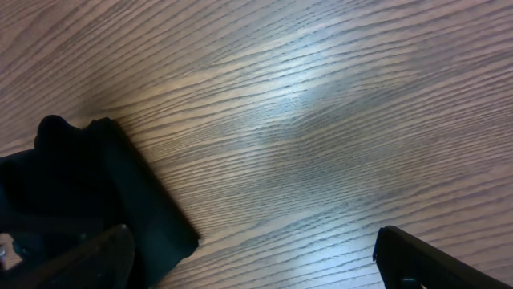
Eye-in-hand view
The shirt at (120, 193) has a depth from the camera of 0.267m.
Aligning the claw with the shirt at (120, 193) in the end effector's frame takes 0.139m to the left and 0.086m down.
